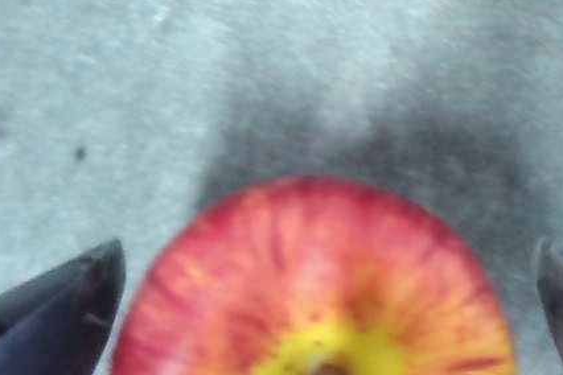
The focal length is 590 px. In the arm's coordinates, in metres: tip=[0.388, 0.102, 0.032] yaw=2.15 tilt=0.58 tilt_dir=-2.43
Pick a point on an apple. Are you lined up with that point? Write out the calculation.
Apple: at (316, 295)
Spot straight below the gripper: (333, 255)
Gap right in the picture ≈ 0.001 m
Gap up in the picture ≈ -0.007 m
Picture right, in the arm's axes = (cos(yaw), sin(yaw)) = (cos(2.15), sin(2.15)) = (-0.547, 0.837)
Picture up, in the arm's axes = (-sin(yaw), cos(yaw)) = (-0.837, -0.547)
Move = gap right · picture right + gap up · picture up = 0.001 · (-0.547, 0.837) + (-0.007) · (-0.837, -0.547) = (0.005, 0.005) m
Target = tip + move = (0.388, 0.102) + (0.005, 0.005) = (0.393, 0.107) m
Length of the move = √(0.005² + 0.005²) = 0.007 m
Lined up (within 0.02 m)? 0.007 < 0.02, so yes
